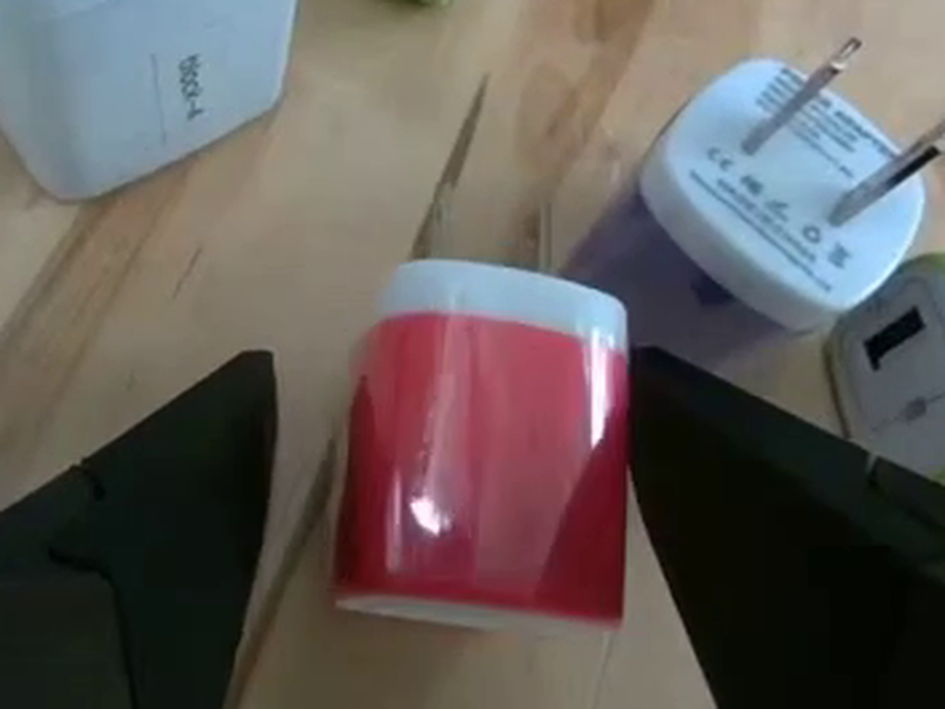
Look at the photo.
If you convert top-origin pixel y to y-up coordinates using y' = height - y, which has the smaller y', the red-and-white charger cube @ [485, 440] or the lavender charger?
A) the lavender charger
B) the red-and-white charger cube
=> B) the red-and-white charger cube
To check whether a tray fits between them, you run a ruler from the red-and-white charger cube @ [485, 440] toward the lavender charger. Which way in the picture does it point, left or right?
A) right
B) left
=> A) right
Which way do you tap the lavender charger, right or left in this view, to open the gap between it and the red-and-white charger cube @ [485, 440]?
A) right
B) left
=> A) right
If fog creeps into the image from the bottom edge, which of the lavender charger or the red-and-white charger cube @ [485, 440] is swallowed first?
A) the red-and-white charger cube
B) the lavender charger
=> A) the red-and-white charger cube
